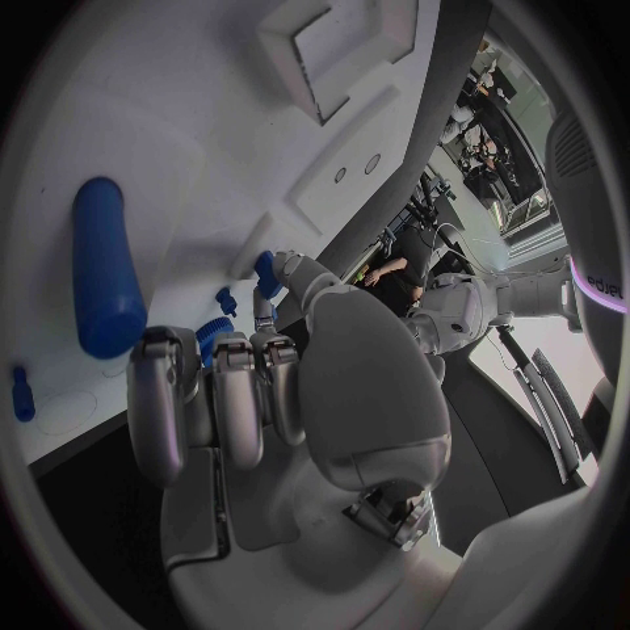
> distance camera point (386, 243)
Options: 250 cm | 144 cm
144 cm
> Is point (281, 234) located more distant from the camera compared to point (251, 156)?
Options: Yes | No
Yes
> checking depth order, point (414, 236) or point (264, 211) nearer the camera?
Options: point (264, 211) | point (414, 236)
point (264, 211)
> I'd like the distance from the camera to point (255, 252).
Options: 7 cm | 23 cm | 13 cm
13 cm
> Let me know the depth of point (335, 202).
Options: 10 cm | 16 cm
16 cm
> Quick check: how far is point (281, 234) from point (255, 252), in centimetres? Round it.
3 cm
